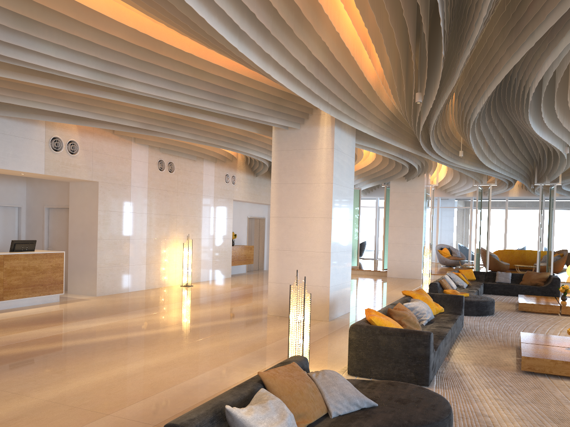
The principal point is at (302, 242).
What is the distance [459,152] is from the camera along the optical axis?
38.6ft

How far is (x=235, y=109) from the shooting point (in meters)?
8.05

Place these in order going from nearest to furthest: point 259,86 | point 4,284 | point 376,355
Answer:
1. point 376,355
2. point 259,86
3. point 4,284

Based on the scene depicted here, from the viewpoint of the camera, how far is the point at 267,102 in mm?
8259

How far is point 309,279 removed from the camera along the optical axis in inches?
357

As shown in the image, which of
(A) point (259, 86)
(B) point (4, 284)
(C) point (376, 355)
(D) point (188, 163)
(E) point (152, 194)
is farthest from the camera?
(D) point (188, 163)

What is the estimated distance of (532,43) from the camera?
4812 mm

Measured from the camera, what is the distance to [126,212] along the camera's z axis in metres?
11.9

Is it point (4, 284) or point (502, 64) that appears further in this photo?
point (4, 284)

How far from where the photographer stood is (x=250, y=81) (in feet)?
25.1

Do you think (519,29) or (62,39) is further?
(62,39)

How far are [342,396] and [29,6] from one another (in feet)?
16.2

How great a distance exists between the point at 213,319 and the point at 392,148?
5878 mm

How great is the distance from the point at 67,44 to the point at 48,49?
241 mm

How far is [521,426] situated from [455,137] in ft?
27.9

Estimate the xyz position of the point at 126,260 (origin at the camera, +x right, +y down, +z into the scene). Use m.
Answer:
(-4.27, 0.45, 11.98)

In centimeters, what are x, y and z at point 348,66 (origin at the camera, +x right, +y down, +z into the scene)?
(65, -244, 686)

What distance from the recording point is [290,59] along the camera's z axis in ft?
20.0

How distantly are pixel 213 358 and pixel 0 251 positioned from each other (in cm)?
848

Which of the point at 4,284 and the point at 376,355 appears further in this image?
the point at 4,284

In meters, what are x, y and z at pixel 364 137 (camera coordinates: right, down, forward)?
(1.33, -2.24, 10.53)

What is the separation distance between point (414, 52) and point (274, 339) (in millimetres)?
4378

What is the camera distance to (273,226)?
9.35m
